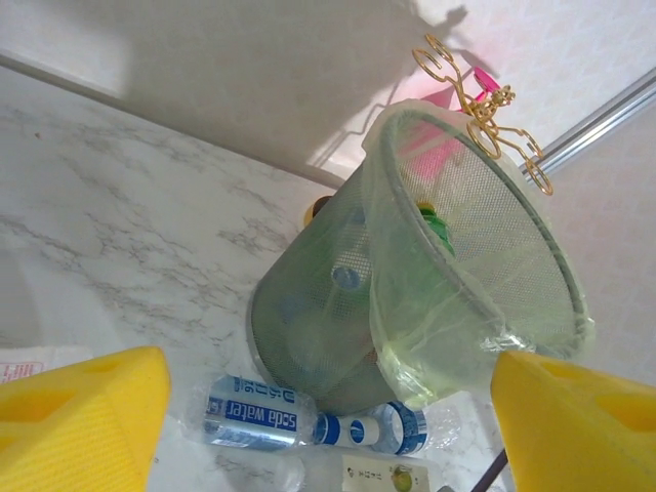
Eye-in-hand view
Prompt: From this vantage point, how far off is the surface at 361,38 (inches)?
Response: about 21.3 inches

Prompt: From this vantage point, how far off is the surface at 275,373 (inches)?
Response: about 17.3 inches

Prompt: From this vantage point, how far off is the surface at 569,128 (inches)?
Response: about 30.2 inches

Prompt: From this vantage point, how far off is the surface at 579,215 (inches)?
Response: about 30.0 inches

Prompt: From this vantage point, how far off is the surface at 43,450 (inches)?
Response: about 2.2 inches

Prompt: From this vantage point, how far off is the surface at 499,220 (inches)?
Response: about 18.7 inches

